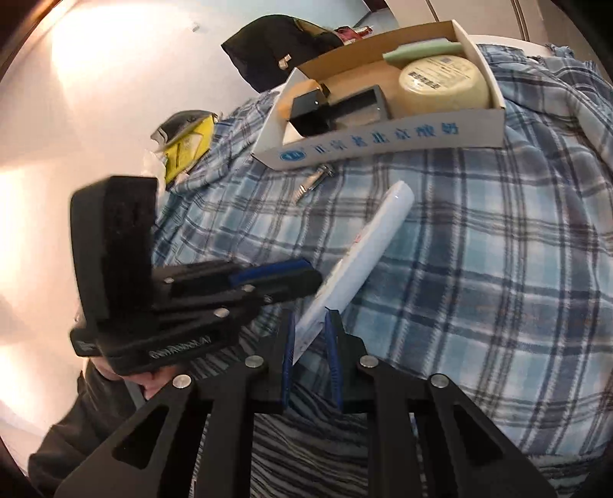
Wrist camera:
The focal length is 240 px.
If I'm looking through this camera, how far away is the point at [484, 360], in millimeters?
Its depth is about 89 mm.
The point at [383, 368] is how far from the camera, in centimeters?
I'd say 7.5 cm.
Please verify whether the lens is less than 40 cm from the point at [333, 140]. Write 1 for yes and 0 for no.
1
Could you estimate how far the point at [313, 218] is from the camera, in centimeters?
That's 20.0 cm.
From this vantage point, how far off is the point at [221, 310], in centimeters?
11.7 cm.
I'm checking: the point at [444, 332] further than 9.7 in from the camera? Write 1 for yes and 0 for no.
0
